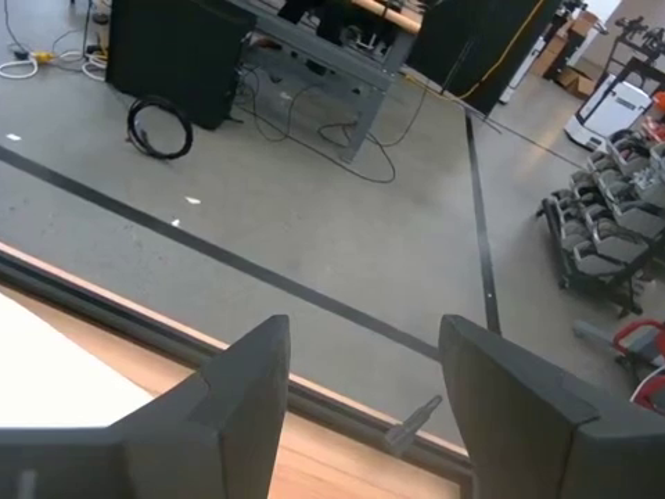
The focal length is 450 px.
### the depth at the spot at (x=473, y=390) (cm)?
about 8.8 centimeters

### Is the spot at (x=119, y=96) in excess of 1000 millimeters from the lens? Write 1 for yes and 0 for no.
1

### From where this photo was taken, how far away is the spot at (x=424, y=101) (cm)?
about 402.6 centimeters

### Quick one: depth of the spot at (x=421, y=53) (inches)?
about 162.8 inches

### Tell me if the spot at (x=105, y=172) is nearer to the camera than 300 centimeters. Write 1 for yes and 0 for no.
1

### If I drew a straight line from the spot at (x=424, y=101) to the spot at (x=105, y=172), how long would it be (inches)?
about 118.9 inches

